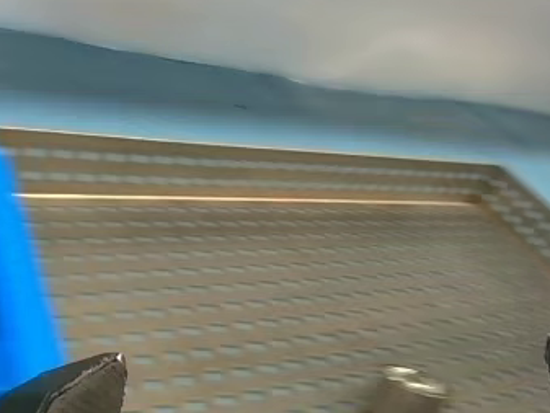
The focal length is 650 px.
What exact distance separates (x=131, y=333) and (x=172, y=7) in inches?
14.45

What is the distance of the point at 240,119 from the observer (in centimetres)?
55.2

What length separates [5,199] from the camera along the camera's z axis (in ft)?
0.864

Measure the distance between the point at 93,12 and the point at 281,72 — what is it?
0.193 m

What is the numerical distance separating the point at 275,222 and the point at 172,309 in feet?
0.394

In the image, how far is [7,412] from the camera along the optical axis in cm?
7.6

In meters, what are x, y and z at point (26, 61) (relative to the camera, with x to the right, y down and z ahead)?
(-0.190, -0.110, 0.504)

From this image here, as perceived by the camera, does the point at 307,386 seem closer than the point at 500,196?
Yes

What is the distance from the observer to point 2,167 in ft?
0.933

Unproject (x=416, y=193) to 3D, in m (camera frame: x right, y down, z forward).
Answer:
(0.115, -0.009, 0.526)

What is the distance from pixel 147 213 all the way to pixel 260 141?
0.177 m

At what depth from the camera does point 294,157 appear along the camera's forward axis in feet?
1.465

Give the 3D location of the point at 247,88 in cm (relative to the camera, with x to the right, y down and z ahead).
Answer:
(-2.6, -10.7, 61.2)

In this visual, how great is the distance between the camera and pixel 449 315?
398mm

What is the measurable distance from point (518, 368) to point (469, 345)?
33mm

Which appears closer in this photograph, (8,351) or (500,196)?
(8,351)

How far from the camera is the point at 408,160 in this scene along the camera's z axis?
496mm

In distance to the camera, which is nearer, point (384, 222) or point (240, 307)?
point (240, 307)

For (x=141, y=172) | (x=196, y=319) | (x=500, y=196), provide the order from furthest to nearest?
(x=500, y=196), (x=141, y=172), (x=196, y=319)

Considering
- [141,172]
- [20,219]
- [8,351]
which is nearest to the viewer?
[8,351]

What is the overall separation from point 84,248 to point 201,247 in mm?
68

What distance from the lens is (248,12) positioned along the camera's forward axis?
0.610m

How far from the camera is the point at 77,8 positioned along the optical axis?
1.788 feet
